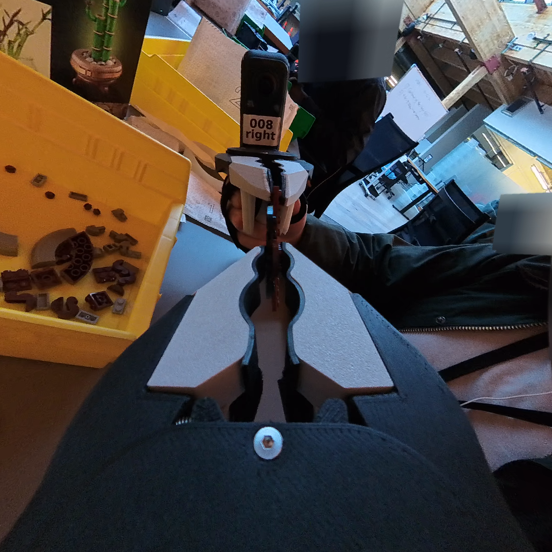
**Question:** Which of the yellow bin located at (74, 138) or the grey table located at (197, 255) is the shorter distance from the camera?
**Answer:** yellow bin

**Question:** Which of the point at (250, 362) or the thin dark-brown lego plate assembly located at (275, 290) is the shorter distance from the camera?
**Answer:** point at (250, 362)

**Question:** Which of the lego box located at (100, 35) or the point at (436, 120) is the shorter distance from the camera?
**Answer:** lego box located at (100, 35)

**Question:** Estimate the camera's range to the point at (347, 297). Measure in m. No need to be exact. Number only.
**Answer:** 0.09

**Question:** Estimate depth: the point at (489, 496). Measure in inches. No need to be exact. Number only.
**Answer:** 2

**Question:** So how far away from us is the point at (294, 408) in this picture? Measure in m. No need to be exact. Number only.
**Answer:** 0.30

